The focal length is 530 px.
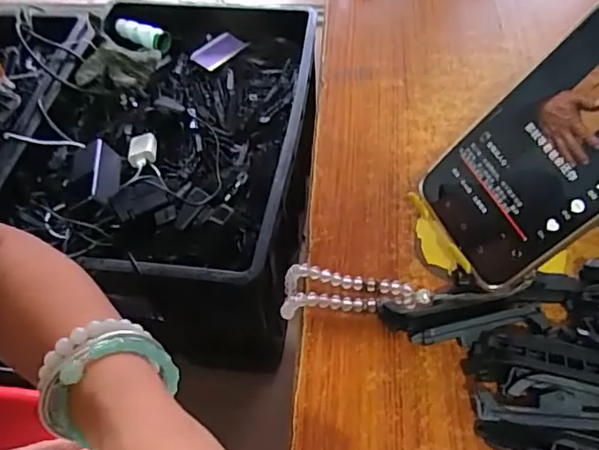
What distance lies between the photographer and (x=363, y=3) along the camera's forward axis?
50.9cm

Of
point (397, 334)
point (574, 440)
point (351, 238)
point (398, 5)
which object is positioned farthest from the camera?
point (398, 5)

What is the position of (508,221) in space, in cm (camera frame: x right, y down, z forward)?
(10.9, -0.2, 27.5)

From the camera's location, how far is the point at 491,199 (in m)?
0.281

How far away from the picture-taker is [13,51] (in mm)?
1013

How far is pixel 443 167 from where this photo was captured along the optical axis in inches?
11.91

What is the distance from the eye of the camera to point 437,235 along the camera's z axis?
0.338 metres

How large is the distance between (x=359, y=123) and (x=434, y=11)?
0.174 m

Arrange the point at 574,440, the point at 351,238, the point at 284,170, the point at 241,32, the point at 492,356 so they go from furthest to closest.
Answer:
the point at 241,32 > the point at 284,170 > the point at 351,238 > the point at 492,356 > the point at 574,440

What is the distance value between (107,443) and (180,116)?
749mm

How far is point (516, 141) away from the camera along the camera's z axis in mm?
273

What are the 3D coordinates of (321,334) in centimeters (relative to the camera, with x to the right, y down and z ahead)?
(1.3, 6.3, 30.5)

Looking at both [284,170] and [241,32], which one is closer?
[284,170]

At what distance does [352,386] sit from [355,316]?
0.042 m

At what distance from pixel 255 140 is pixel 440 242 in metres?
0.577

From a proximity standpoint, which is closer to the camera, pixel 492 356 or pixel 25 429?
pixel 492 356

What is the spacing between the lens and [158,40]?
101.1 cm

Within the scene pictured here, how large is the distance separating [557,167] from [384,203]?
122 mm

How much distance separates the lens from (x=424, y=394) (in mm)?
282

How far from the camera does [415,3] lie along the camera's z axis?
0.509 m

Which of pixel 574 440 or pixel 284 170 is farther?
pixel 284 170

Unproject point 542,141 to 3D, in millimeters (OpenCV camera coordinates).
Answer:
(121, -42, 263)

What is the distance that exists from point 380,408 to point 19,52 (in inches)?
40.07
